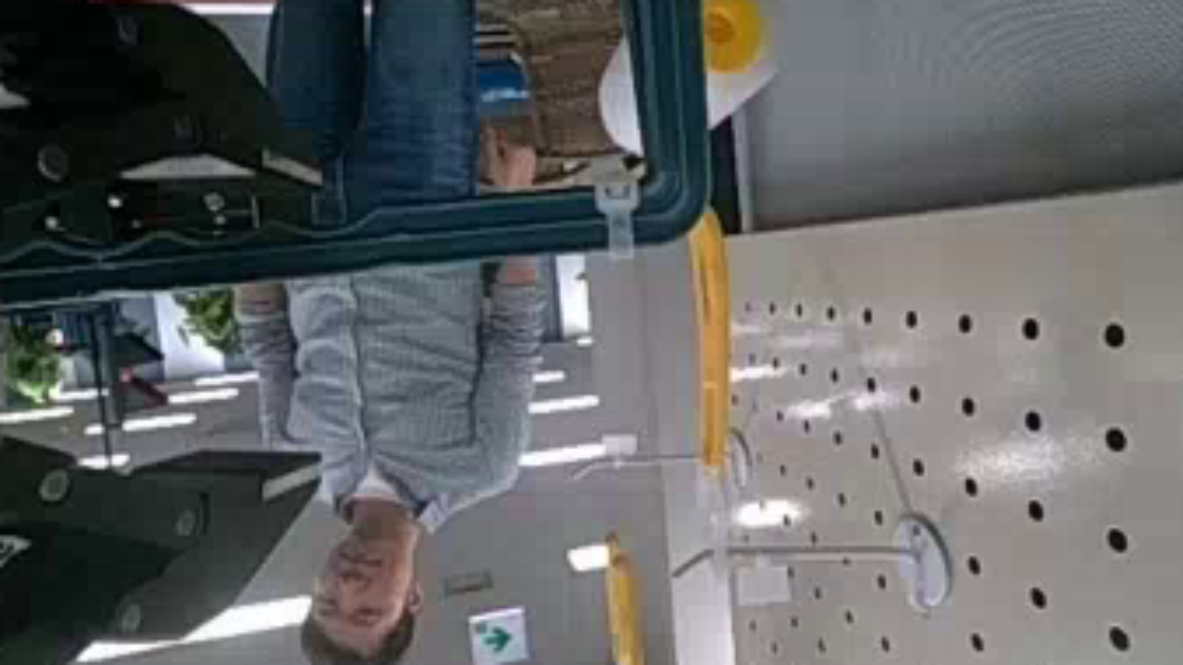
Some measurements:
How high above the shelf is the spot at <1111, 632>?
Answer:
Its height is 4.0 centimeters.
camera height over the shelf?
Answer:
The camera is at 20.9 centimeters.
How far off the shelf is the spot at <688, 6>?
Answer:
Its height is 15.6 centimeters.
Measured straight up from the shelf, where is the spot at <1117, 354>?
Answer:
It's 3.5 centimeters up.
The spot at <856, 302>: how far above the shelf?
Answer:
Its height is 3.8 centimeters.
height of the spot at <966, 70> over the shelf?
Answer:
Its height is 0.0 centimeters.
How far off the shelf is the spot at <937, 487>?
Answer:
Its height is 4.1 centimeters.
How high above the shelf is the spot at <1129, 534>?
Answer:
It's 3.7 centimeters up.
